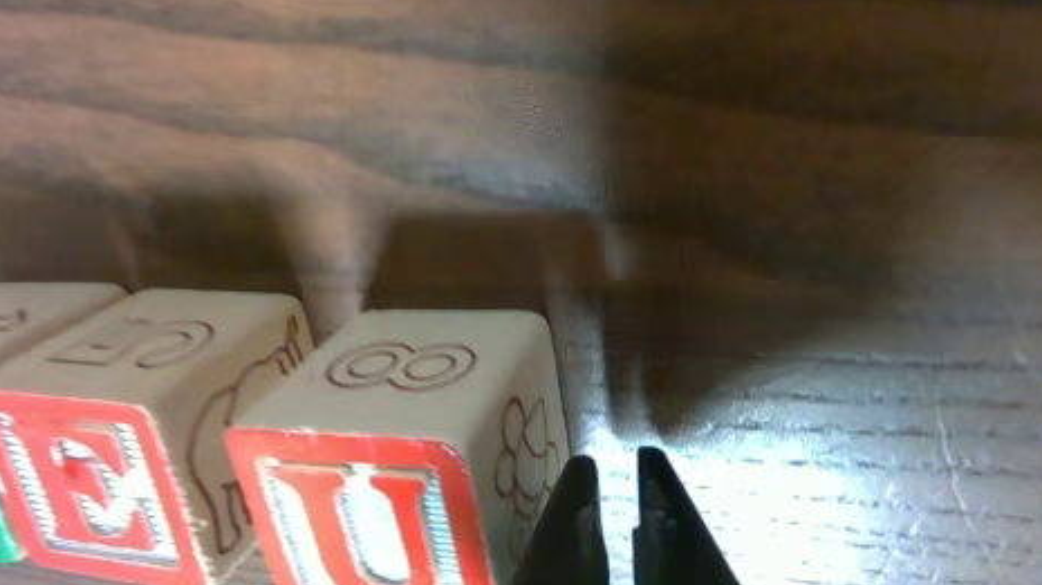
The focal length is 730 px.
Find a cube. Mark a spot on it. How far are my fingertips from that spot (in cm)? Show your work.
Where the fingertips would meet: at (596, 516), depth ~ 9.5 cm
Cube: at (104, 411), depth ~ 8.4 cm
Forward = object depth - fingertip depth = 8.4 - 9.5 = -1.1 cm
Right of the fingertips ~ -5.8 cm
Down from the fingertips ~ -1.6 cm
Straight-line distance = sqrt(forward**2 + right**2 + down**2) = sqrt((-1.1)**2 + (-5.8)**2 + (-1.6)**2) = 6.1 cm
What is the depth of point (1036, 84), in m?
0.08
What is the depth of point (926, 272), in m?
0.09
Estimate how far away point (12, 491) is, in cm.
9.4
